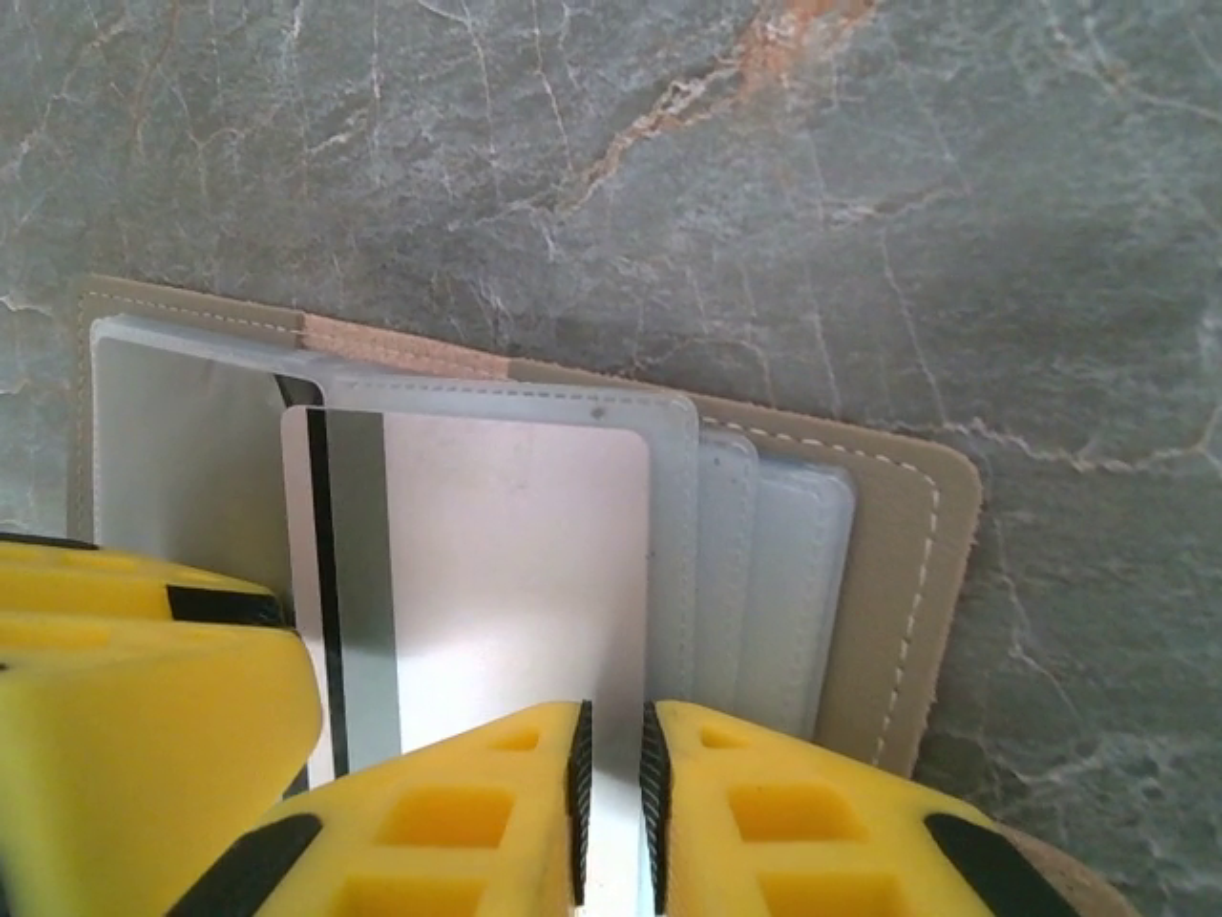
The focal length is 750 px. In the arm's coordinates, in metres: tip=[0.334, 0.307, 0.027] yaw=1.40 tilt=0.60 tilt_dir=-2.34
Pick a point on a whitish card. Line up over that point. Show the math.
Whitish card: at (506, 574)
Going straight down, the gripper lands at: (627, 728)
Gap right in the picture ≈ -0.016 m
Gap up in the picture ≈ 0.018 m
Picture right, in the arm's axes = (cos(yaw), sin(yaw)) = (cos(1.40), sin(1.40)) = (0.170, 0.985)
Picture up, in the arm's axes = (-sin(yaw), cos(yaw)) = (-0.985, 0.170)
Move = gap right × picture right + gap up × picture up = -0.016 × (0.170, 0.985) + 0.018 × (-0.985, 0.170) = (-0.020, -0.013) m
Goal = tip + move = (0.334, 0.307) + (-0.020, -0.013) = (0.314, 0.294) m
Distance to move = √((-0.020)² + (-0.013)²) = 0.024 m
Lined up before the move (within 0.02 m)? 0.024 ≥ 0.02, so no
